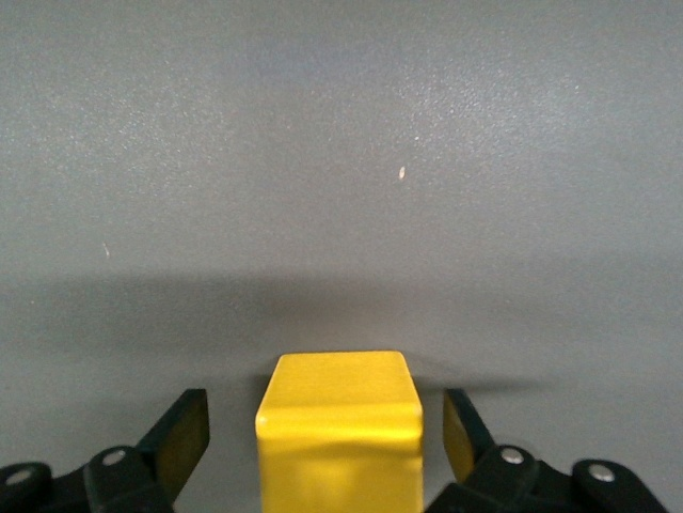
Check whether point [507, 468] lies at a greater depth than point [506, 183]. No.
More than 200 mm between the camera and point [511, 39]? No.
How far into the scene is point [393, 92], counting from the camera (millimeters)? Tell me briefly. It's about 156 mm away.
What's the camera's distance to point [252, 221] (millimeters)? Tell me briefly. It's 160 mm away.
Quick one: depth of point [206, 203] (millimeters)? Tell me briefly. Close to 159 mm.
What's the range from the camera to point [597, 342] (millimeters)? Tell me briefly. The depth is 168 mm.
